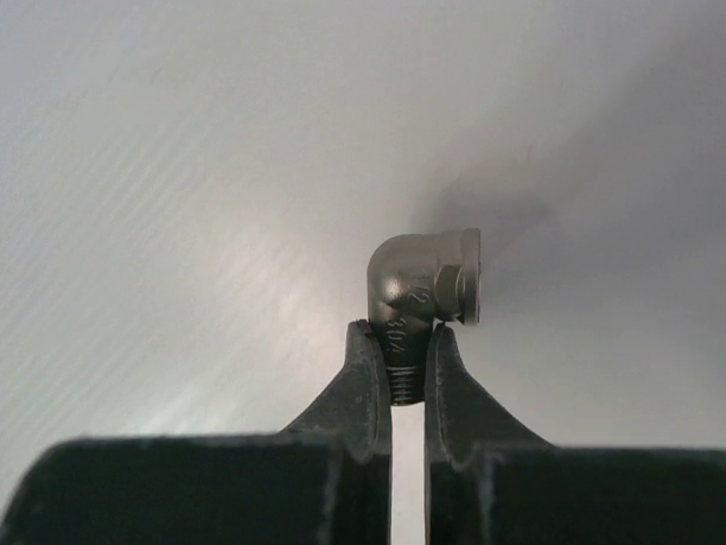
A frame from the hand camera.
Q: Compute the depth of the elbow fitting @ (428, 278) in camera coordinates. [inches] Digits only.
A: 4.9
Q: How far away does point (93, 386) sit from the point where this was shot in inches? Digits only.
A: 7.9
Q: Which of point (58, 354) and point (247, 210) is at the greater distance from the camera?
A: point (58, 354)
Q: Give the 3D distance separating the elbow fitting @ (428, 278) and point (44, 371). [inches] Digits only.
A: 6.3
